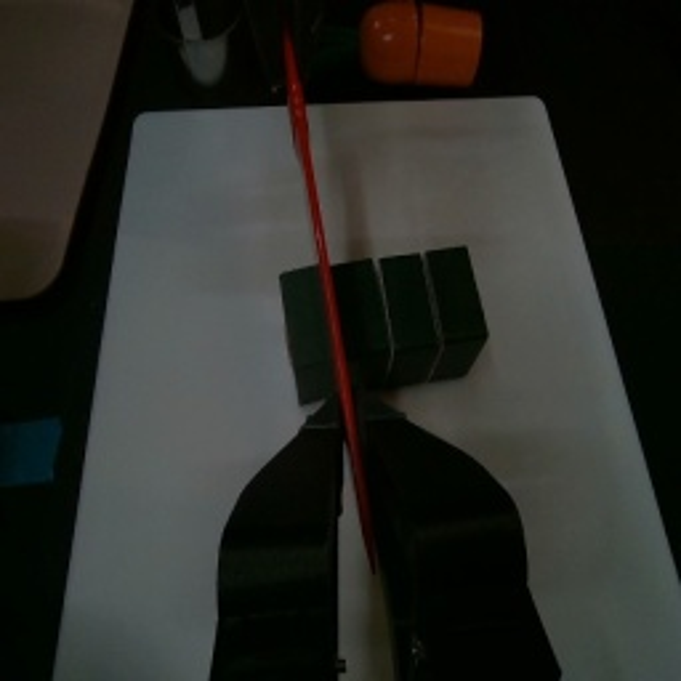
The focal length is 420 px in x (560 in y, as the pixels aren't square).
Query: Estimate the camera's range to the white board @ 533,506. Give it in centimeters. Reply in plain English.
Result: Looks like 20.6cm.
Query: Estimate the camera's range to the spot at pixel 387,22. Give it in centimeters. Reply in plain English.
Result: Looks like 26.3cm.
Query: Estimate the camera's range to the spot at pixel 78,147. Give it in centimeters. Reply in plain English.
Result: Looks like 26.2cm.
Query: Estimate the camera's range to the sushi roll @ 387,320. Give it in centimeters. Reply in plain English.
Result: Looks like 18.7cm.
